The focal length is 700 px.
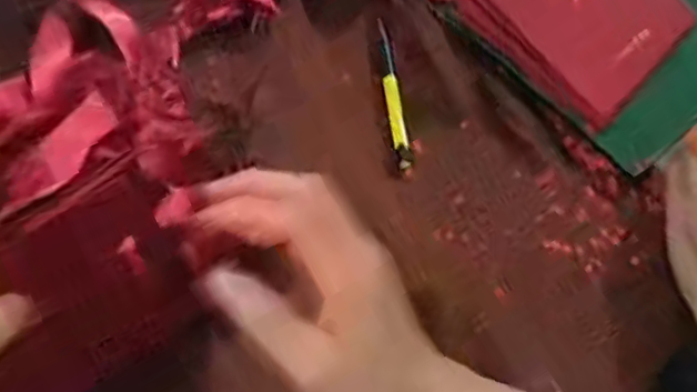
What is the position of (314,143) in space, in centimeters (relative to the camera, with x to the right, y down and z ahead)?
(-2.4, -3.9, 50.7)

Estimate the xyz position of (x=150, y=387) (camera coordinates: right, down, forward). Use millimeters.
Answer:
(-115, 111, 418)

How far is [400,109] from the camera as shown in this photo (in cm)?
51.1

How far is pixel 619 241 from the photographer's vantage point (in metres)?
0.48

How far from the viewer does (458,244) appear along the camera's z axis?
478 mm

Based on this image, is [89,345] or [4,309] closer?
[4,309]

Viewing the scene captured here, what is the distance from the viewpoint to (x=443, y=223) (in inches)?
19.02

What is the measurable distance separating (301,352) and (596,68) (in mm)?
346

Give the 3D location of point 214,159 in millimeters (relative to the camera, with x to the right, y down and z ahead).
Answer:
(-92, -26, 481)

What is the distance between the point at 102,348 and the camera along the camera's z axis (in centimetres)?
41.9

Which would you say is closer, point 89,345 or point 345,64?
point 89,345

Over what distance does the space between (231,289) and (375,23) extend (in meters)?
0.31

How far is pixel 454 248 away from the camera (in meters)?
0.48

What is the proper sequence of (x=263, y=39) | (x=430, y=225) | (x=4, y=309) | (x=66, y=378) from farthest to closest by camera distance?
(x=263, y=39), (x=430, y=225), (x=66, y=378), (x=4, y=309)

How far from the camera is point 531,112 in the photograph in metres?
0.51

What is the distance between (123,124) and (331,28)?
0.23 metres

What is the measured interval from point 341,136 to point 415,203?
0.07m

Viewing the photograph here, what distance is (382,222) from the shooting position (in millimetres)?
478

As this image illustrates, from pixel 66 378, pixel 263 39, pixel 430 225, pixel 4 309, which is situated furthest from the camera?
pixel 263 39

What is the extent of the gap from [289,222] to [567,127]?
308 mm

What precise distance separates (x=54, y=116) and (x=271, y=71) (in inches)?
8.76

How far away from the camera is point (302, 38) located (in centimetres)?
53.6
